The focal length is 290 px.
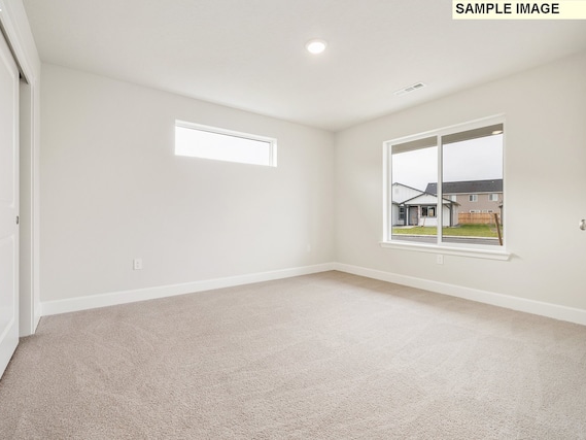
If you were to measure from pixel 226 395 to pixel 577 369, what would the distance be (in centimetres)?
220

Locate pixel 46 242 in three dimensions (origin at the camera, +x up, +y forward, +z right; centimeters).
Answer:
(-22, 278, -242)

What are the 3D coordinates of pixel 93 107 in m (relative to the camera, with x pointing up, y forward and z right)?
(1.18, 3.00, -2.10)

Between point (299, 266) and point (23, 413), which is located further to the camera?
point (299, 266)

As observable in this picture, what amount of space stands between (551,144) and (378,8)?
219 cm

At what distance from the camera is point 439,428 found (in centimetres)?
138

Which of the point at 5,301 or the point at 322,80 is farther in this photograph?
the point at 322,80

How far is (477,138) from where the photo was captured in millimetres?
3579

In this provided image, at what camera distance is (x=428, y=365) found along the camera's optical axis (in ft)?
6.44

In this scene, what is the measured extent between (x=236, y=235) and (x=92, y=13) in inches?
106

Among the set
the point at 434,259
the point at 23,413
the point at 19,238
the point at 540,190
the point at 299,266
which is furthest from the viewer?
the point at 299,266

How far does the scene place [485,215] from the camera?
3.52 meters

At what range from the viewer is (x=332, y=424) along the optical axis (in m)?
1.39

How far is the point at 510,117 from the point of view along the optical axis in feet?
10.4

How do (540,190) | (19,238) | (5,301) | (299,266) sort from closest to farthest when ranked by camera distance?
(5,301), (19,238), (540,190), (299,266)

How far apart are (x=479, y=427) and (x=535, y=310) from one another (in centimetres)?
222

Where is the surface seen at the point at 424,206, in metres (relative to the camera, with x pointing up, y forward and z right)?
(0.19, 4.19, 1.85)

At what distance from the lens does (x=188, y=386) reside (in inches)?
65.3

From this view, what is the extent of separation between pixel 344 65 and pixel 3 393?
3.51 meters

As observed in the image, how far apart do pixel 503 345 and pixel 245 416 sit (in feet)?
6.59

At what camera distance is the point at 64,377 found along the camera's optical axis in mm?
1721

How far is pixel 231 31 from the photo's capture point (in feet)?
7.75

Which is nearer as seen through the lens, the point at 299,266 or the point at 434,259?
the point at 434,259
